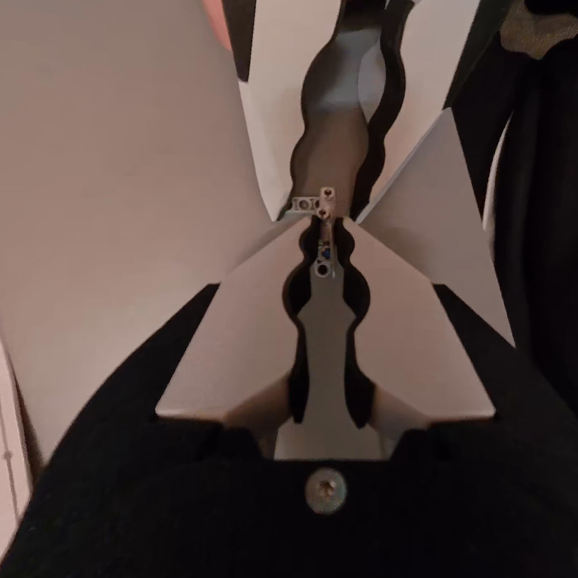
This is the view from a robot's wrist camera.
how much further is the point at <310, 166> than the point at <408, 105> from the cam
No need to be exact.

5 cm, approximately.

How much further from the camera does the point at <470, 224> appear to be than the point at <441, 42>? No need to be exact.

The point at <470, 224> is farther by 7 cm.

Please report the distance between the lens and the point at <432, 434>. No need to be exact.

Estimated at 6 cm.

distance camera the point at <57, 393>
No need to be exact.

17 cm, roughly.

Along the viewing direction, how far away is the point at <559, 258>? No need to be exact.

Its depth is about 19 cm.

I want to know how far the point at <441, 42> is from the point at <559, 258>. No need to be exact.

Estimated: 16 cm.

